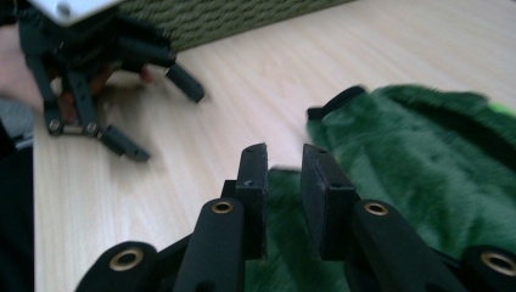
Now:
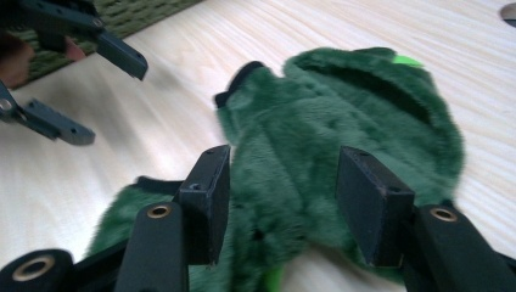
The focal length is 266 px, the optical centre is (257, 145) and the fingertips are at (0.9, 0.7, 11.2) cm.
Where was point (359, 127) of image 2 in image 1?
[460, 166]
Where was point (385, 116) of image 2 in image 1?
[473, 159]
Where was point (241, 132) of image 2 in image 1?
[339, 148]
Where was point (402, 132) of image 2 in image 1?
[497, 178]
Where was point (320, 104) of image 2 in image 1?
[424, 137]
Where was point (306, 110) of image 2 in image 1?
[411, 141]
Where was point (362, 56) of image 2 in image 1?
[462, 100]
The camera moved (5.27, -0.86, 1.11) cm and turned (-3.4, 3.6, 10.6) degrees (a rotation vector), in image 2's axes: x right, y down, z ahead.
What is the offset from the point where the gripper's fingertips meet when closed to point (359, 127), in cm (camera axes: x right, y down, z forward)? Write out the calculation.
Match in image 1: (460, 166)
Lens distortion: small
Corrected for the turn = (460, 166) rotated by (3.4, -3.6, -10.6) degrees = (434, 115)
Disparity in x = 434 - 359 = 75 px
Pixels from centre = 434 - 257 = 177 px
Depth = (focal length * move right - pixels from centre * move ahead) / disparity = (266 * 5.27 - 177 * 1.11) / 75 = (1401.82 - 196.47) / 75 = 1205.35 / 75 = 16.1 cm
Right of the camera = (x - centre x) * depth / focal length = (359 - 257) * 16.1 / 266 = 6.2 cm
Down from the camera = (y - centre y) * depth / focal length = (127 - 145) * 16.1 / 266 = -1.1 cm
From the fingertips = (right, down, depth) - fingertips = (6.2, -1.1, 16.1) - (0.9, 0.7, 11.2) = (5.3, -1.8, 4.9) cm
Is that point where the fingertips would close? no
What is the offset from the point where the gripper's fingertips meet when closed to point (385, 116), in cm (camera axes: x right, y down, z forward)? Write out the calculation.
Match in image 1: (473, 159)
Lens distortion: small
Corrected for the turn = (473, 159) rotated by (3.4, -3.6, -10.6) degrees = (445, 106)
Disparity in x = 445 - 385 = 60 px
Pixels from centre = 445 - 257 = 188 px
Depth = (focal length * move right - pixels from centre * move ahead) / disparity = (266 * 5.27 - 188 * 1.11) / 60 = (1401.82 - 208.68) / 60 = 1193.14 / 60 = 19.9 cm
Right of the camera = (x - centre x) * depth / focal length = (385 - 257) * 19.9 / 266 = 9.6 cm
Down from the camera = (y - centre y) * depth / focal length = (116 - 145) * 19.9 / 266 = -2.2 cm
From the fingertips = (right, down, depth) - fingertips = (9.6, -2.2, 19.9) - (0.9, 0.7, 11.2) = (8.7, -2.9, 8.7) cm
Is that point where the fingertips would close? no
